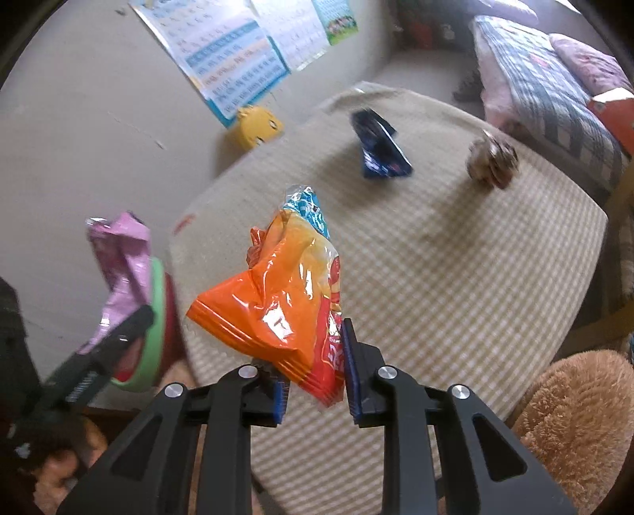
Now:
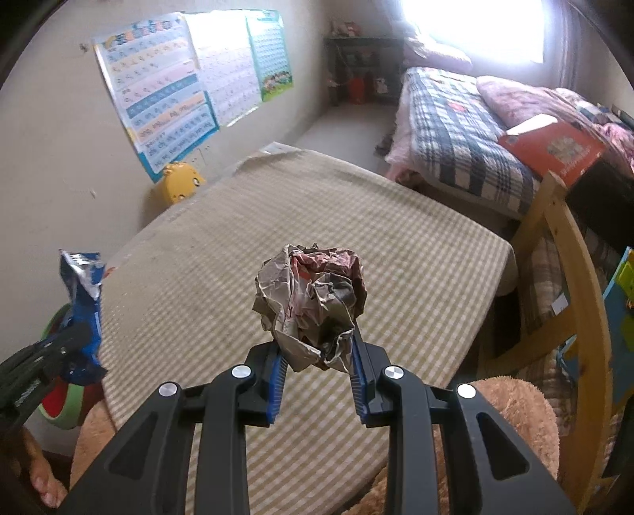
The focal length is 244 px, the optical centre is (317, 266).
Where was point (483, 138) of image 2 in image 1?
[574, 99]
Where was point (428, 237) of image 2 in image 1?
[543, 194]
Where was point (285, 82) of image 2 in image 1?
[350, 27]
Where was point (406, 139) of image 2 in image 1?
[504, 88]
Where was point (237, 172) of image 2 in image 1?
[332, 111]
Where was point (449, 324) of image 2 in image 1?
[564, 288]
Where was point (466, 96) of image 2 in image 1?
[543, 51]
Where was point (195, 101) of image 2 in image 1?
[259, 46]
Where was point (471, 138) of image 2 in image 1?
[565, 98]
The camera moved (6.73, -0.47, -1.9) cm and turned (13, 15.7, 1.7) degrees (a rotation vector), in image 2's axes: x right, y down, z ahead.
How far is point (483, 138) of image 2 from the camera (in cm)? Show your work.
Match in image 1: (574, 99)
Lens distortion: too large to triangulate
Depth ~ 39.9 cm
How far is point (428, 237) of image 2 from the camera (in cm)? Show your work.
Match in image 1: (543, 194)
Lens distortion: too large to triangulate
Depth ~ 29.9 cm
